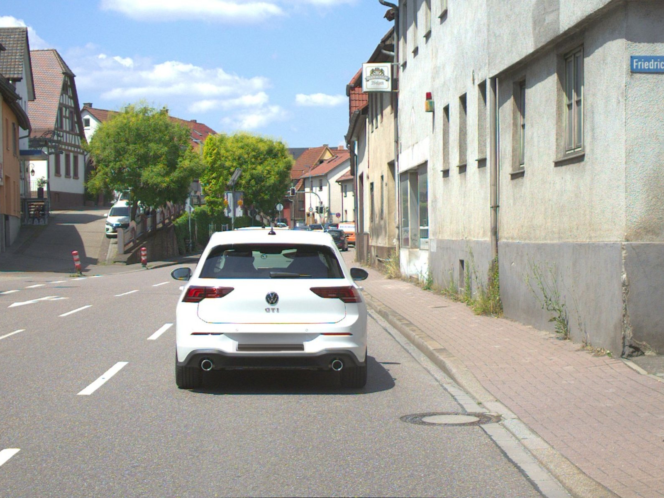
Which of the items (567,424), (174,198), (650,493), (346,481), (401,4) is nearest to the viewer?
(650,493)

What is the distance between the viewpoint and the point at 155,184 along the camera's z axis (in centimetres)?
6619

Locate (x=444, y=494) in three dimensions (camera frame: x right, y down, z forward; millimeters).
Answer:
(644, 1399, 8164)

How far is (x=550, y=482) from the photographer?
854 cm

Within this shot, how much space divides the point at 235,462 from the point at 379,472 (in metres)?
0.93

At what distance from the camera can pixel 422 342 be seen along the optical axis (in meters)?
18.1

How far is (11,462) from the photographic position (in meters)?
9.03

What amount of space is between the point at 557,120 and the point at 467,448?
7.93 meters

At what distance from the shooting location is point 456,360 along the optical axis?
1504 cm

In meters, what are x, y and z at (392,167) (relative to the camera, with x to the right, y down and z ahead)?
(1.76, -2.35, 41.52)

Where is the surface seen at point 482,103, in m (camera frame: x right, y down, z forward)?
(2.48, -2.38, 23.39)

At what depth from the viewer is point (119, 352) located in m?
16.8

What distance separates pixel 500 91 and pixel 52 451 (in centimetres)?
1319

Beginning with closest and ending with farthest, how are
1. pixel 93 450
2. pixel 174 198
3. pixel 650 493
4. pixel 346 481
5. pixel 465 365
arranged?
pixel 650 493 → pixel 346 481 → pixel 93 450 → pixel 465 365 → pixel 174 198

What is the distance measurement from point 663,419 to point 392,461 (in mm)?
2342

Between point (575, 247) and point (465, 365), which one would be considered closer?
point (465, 365)

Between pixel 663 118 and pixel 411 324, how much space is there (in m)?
7.58

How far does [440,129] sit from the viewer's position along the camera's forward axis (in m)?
29.0

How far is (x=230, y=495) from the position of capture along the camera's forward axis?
8.10 meters

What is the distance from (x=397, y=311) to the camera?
23.2m

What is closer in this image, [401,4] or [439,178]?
[439,178]

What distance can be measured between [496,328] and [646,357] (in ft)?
16.9

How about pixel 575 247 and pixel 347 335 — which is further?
pixel 575 247
